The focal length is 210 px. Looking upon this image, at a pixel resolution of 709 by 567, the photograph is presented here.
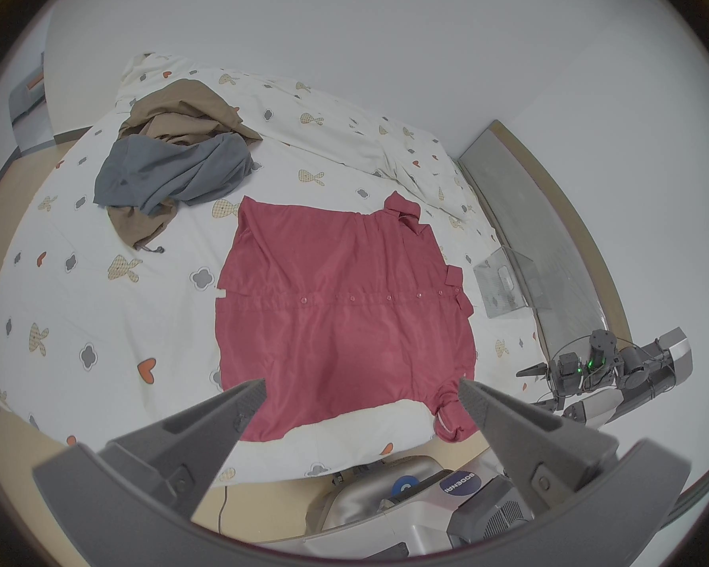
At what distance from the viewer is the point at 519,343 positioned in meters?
0.66

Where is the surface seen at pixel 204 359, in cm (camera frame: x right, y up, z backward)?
(-24.8, -12.5, -28.3)

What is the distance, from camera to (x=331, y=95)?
785mm

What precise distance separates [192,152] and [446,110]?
1292mm

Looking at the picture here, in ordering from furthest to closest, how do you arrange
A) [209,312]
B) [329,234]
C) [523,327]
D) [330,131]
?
1. [523,327]
2. [330,131]
3. [329,234]
4. [209,312]

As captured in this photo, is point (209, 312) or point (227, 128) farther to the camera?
point (227, 128)

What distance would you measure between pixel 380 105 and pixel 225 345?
123.8 cm

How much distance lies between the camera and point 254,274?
37.1cm

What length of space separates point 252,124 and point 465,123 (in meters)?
1.23

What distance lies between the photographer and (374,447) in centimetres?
32.9

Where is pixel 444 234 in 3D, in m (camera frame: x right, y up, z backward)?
(0.339, 0.183, -0.722)

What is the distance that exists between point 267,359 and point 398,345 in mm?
266

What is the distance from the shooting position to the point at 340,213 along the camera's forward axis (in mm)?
518

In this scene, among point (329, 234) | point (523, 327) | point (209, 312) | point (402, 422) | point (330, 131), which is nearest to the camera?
point (209, 312)

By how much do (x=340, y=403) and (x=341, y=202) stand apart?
502 mm

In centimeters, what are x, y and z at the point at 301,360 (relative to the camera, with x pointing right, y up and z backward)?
(-9.2, -13.4, -34.0)

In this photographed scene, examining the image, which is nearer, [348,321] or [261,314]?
[261,314]

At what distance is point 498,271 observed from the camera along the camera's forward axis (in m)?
0.60

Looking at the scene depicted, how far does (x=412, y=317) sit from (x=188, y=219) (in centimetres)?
55.8

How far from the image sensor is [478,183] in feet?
3.71

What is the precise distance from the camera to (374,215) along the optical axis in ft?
1.84

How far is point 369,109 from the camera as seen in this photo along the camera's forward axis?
2.911ft

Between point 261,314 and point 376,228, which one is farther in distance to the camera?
point 376,228
